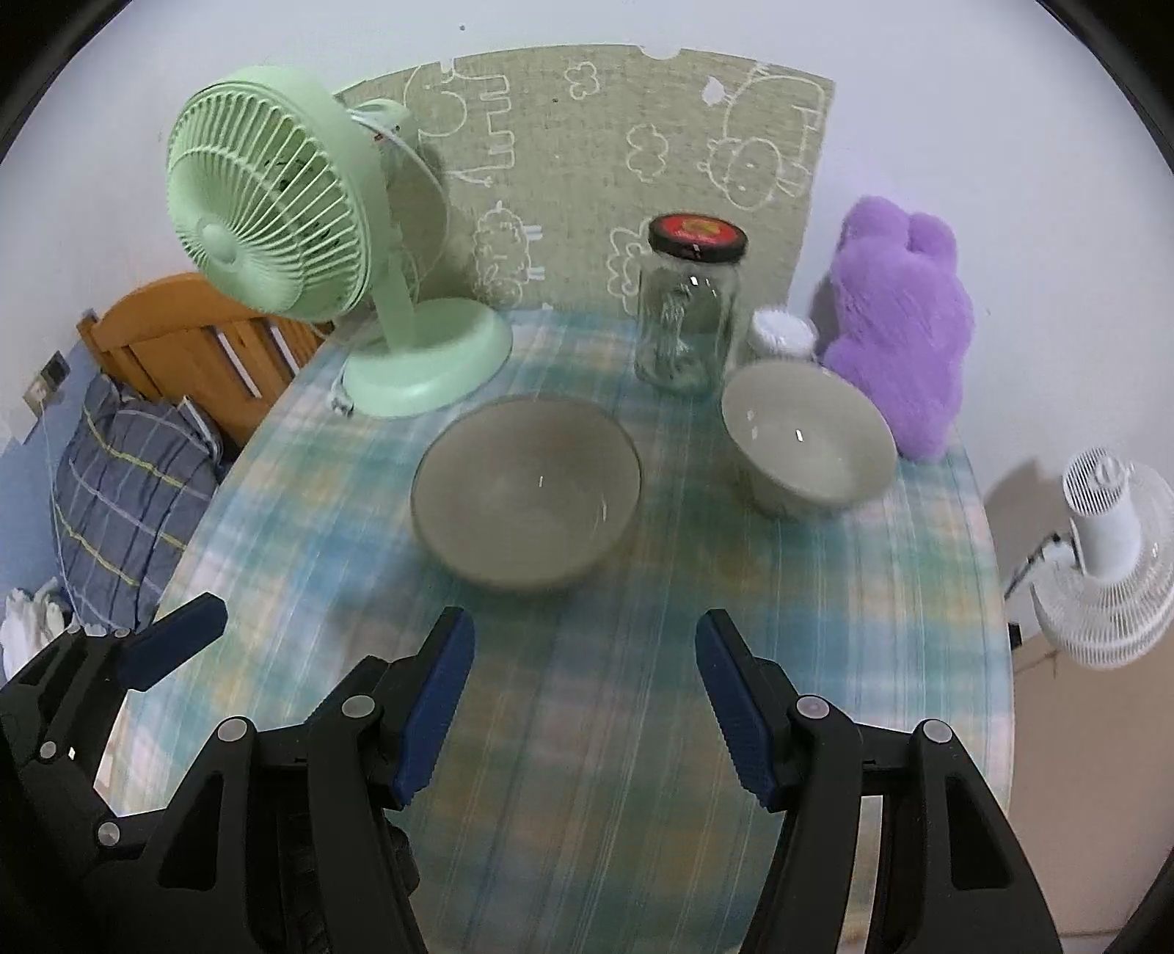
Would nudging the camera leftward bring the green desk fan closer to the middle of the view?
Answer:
Yes.
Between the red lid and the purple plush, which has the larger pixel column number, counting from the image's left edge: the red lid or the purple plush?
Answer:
The purple plush.
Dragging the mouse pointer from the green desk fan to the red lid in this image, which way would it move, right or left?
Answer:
Right.
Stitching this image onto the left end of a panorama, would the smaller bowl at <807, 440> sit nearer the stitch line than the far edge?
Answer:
Yes.
